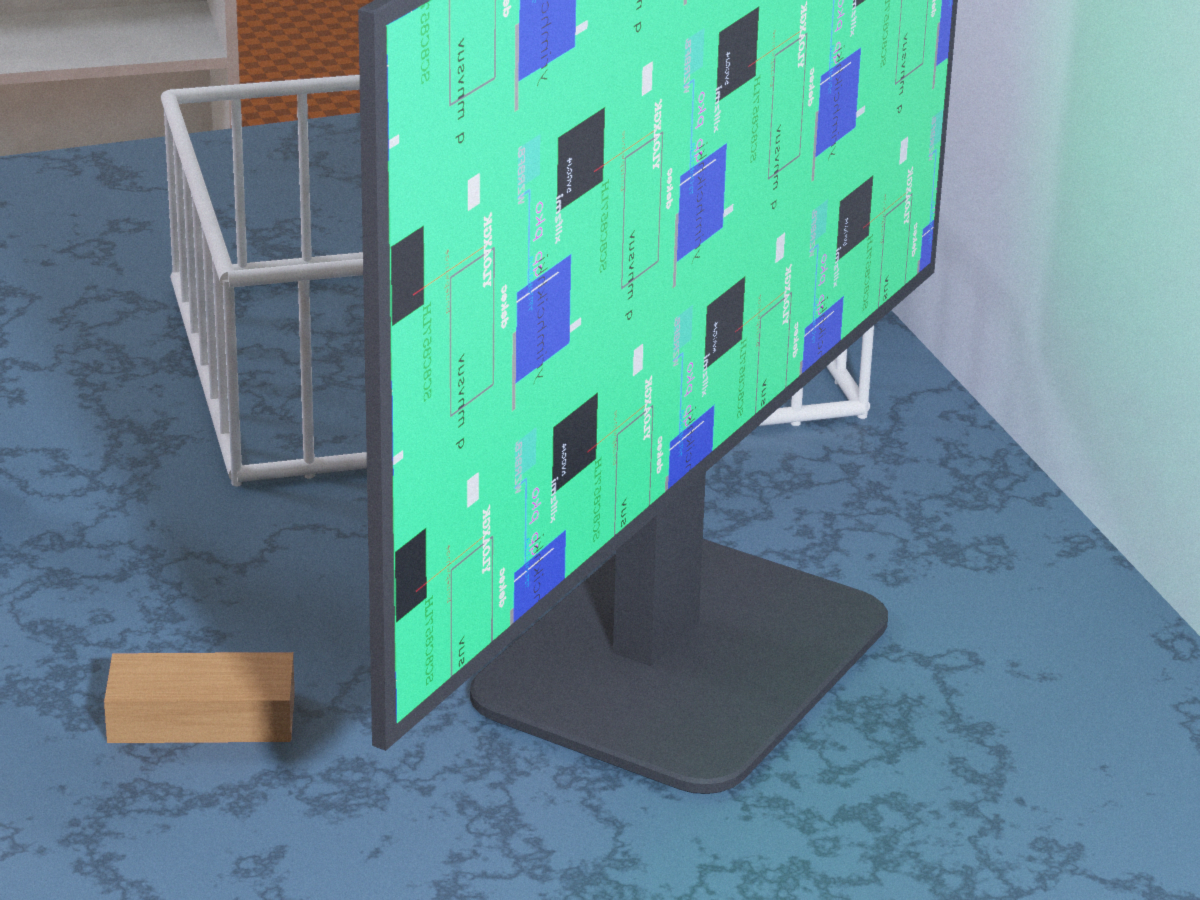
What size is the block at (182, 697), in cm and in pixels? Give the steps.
Physical span ≈ 10.1 cm
Opposite edges: (105, 698), (293, 697)
Span in the image = √((293 − 105)² + (698 − 697)²) = 188 px
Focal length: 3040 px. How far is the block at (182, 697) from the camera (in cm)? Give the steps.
Depth = focal length × physical span / span in the image = 3040 × 10.1 / 188 = 163.3 cm
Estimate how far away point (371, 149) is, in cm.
128.7
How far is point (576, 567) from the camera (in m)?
1.565
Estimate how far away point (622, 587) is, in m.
1.693
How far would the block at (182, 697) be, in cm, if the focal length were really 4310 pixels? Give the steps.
Depth = focal length × physical span / span in the image = 4310 × 10.1 / 188 = 231.5 cm
